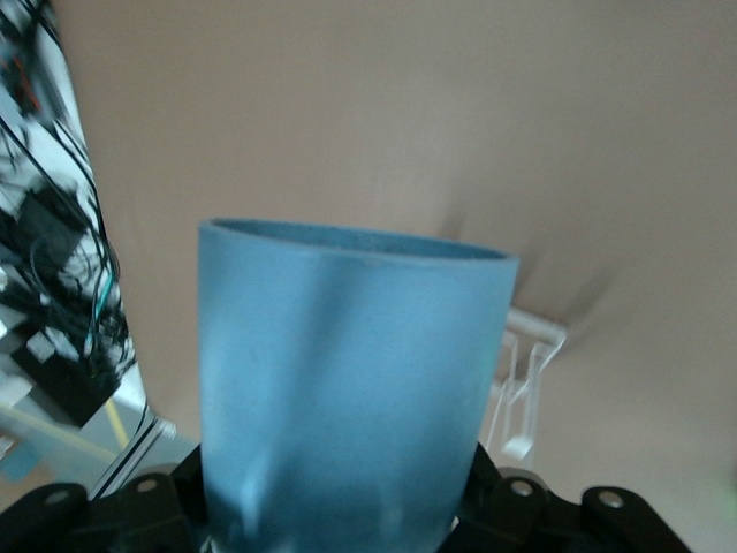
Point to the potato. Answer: No potato in this image.
What's farther from the viewpoint: pixel column 73, row 406 or the rack? Answer: pixel column 73, row 406
Depth of pixel column 518, row 444 from the viewer (millimetres)? Number only. Answer: 397
